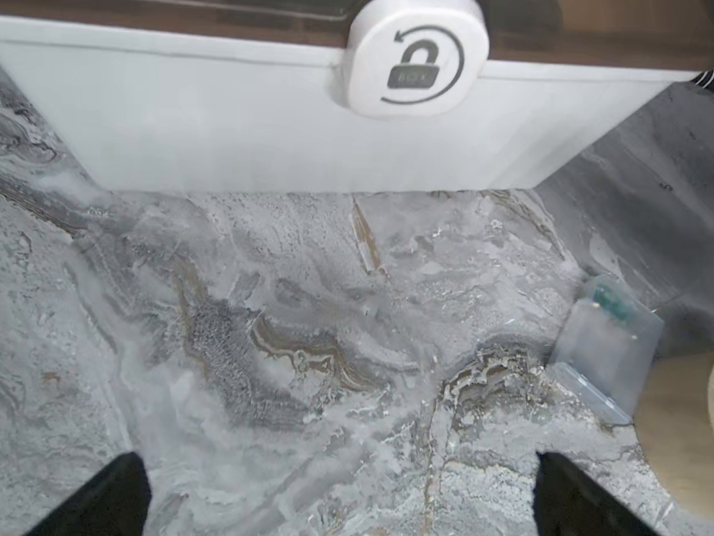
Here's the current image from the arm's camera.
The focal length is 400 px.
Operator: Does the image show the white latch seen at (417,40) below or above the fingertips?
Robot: above
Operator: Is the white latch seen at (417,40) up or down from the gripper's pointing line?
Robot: up
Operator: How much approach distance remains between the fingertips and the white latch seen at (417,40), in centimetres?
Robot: 9.2 cm
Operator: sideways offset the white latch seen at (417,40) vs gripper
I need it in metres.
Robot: 0.026 m right
